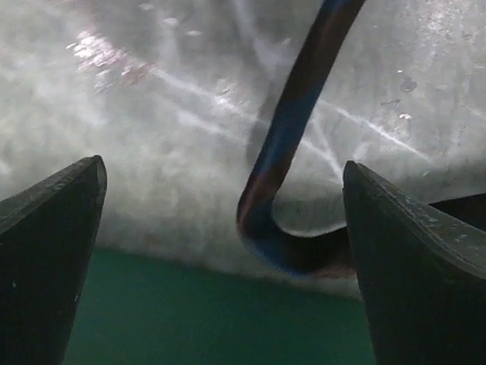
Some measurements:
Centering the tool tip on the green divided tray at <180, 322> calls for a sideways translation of 2 centimeters left.
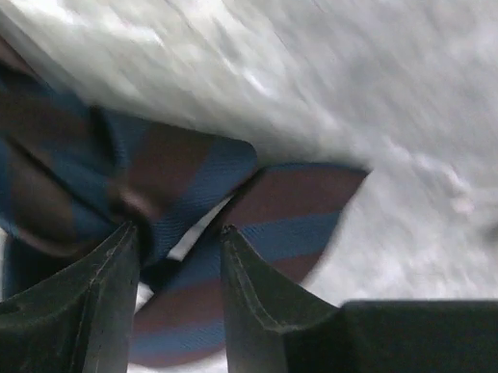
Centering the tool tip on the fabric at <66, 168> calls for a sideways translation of 4 centimeters left.
